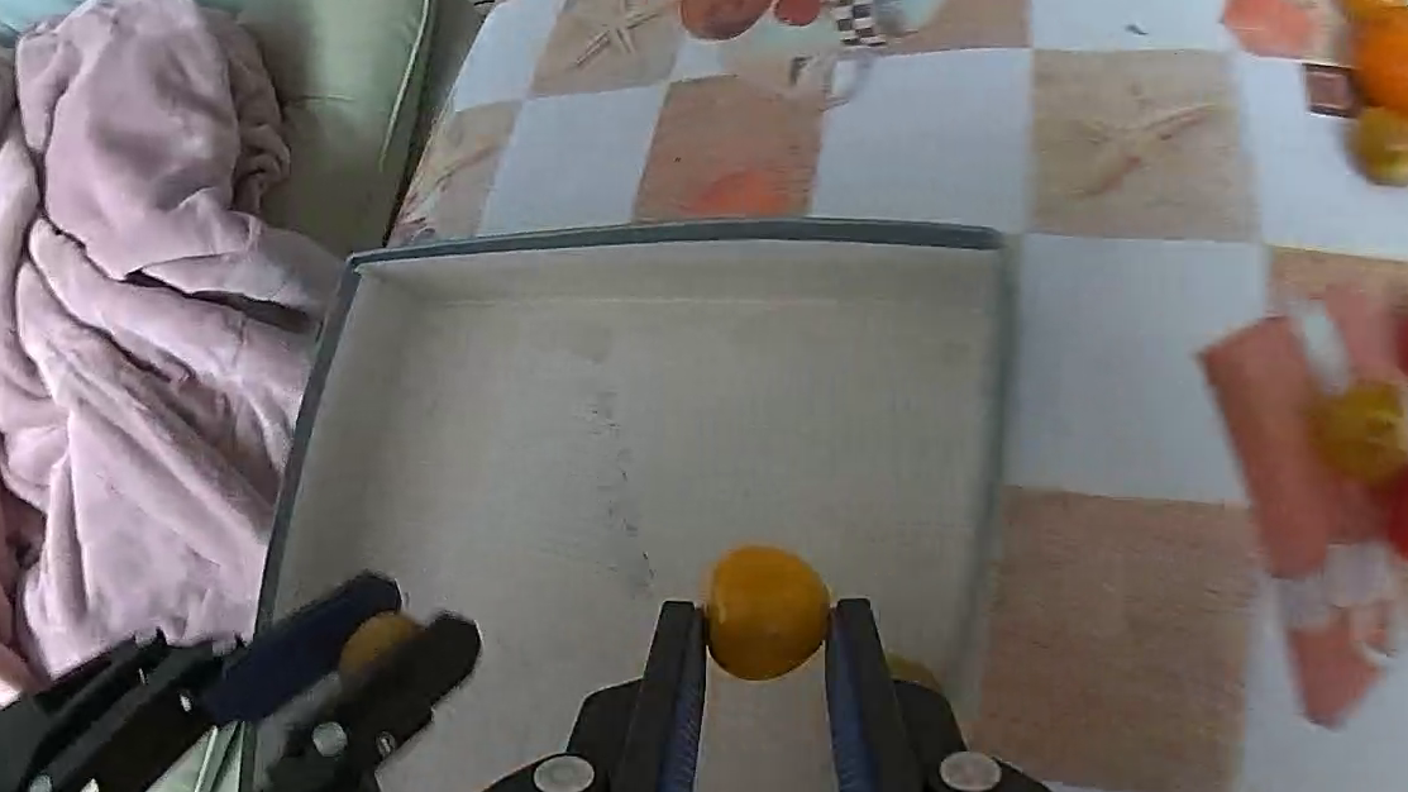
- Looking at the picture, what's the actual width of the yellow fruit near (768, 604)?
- 1.9 cm.
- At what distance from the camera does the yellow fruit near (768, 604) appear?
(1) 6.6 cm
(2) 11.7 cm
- 2
